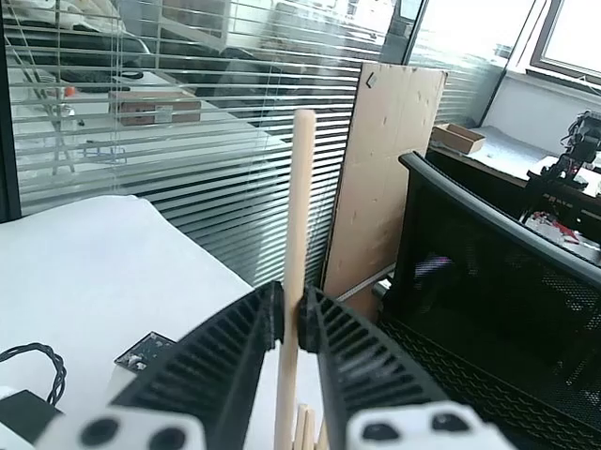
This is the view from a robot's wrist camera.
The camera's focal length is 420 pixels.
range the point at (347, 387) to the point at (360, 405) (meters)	0.006
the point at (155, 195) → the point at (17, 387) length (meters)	0.482
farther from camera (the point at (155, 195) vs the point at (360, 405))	point at (155, 195)
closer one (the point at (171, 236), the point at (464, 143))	point at (171, 236)
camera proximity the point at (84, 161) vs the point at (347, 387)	point at (347, 387)
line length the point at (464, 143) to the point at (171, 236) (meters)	1.351
